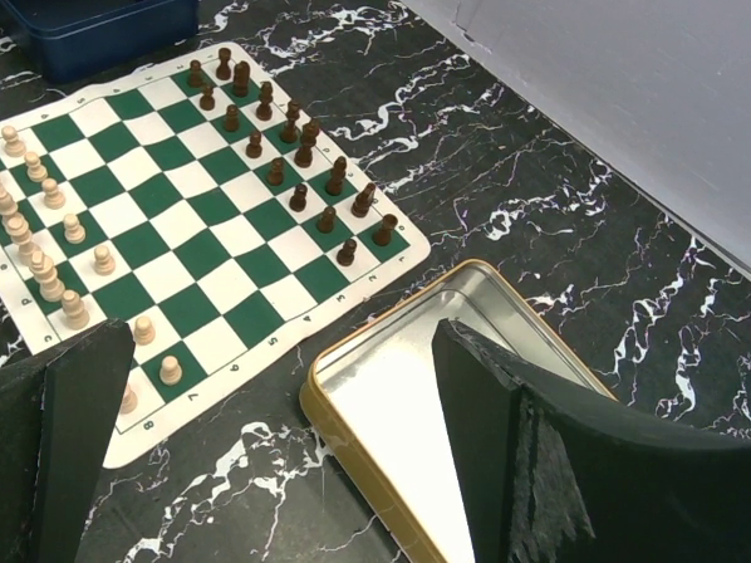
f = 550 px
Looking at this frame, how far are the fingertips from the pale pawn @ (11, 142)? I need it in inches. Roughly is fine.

17

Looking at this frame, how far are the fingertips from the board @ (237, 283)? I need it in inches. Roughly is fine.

12

